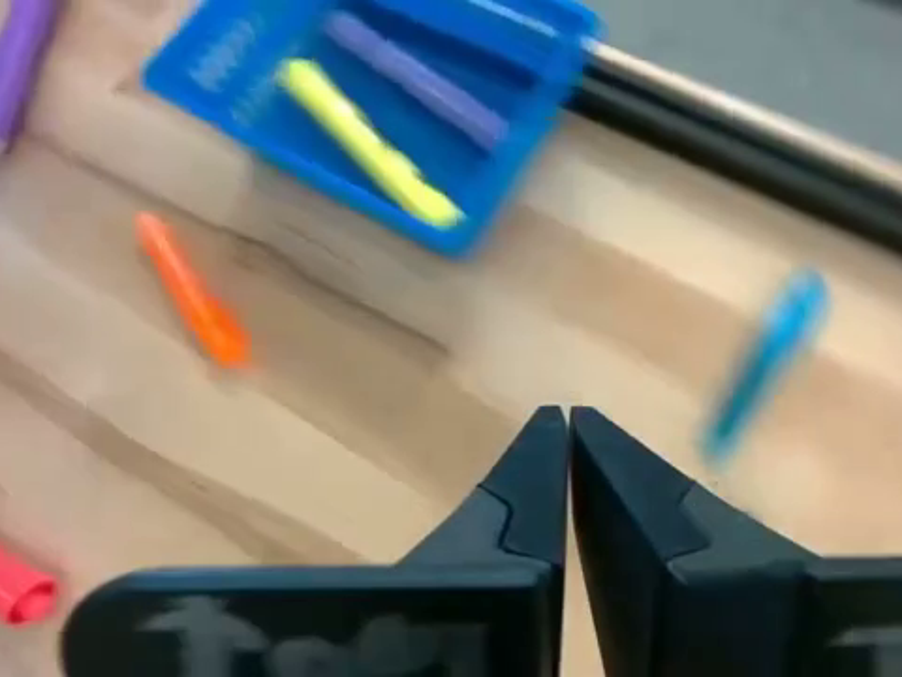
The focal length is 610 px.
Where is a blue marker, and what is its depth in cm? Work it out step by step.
Pixel: (795, 313)
Endpoints: (705, 452), (822, 277)
Apparent span = sqrt((822 - 705)^2 + (452 - 277)^2) = 211 px
Real span ≈ 9.1 cm
Distance from the camera = focal length * real span / apparent span = 610 * 9.1 / 211 = 26.3 cm
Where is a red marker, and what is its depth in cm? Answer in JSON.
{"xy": [10, 585], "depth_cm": 23.2}
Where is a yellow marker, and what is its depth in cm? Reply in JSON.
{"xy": [303, 78], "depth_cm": 28.8}
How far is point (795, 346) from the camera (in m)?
0.253
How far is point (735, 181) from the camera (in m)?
0.274
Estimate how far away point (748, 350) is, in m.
0.254
